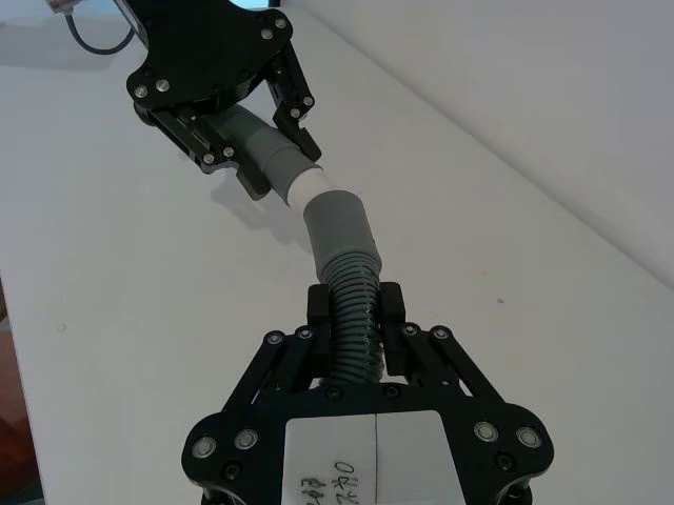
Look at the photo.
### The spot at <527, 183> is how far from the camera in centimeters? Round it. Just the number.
35

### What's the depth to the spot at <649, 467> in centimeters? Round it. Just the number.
23

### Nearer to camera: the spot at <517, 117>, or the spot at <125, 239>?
spot at <125, 239>

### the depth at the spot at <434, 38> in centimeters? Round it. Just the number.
36

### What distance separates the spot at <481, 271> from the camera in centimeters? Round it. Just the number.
30

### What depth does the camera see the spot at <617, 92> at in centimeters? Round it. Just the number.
27

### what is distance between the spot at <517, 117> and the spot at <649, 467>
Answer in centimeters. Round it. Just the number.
25

